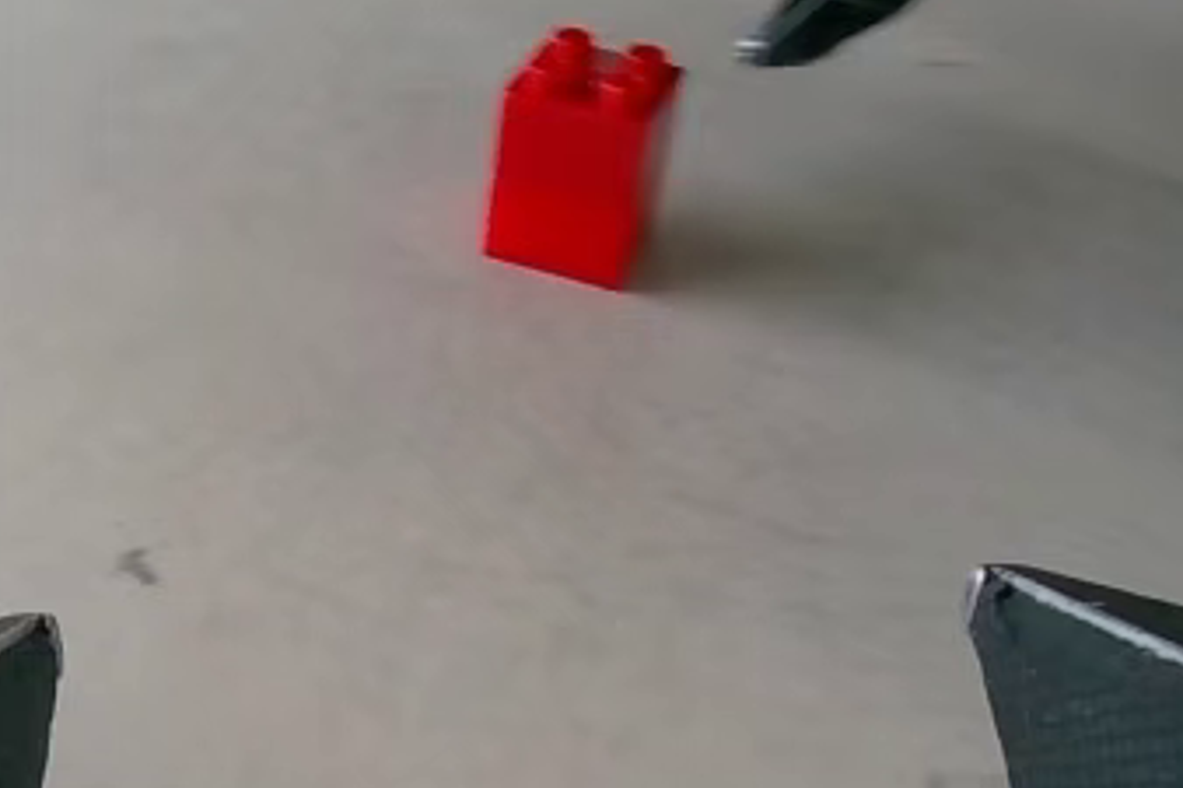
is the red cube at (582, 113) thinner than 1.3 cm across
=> No.
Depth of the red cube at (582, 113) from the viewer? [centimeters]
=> 26.7 cm.
